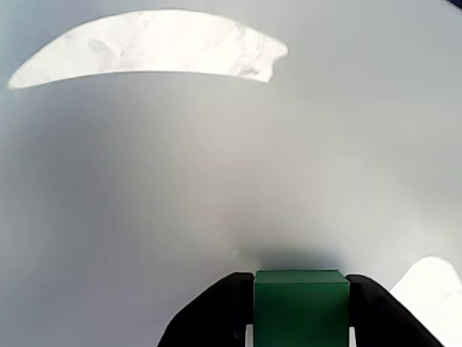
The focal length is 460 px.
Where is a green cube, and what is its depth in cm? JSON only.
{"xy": [300, 306], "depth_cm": 11.1}
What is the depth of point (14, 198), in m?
0.12
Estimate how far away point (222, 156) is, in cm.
12.7
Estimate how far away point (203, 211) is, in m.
0.13
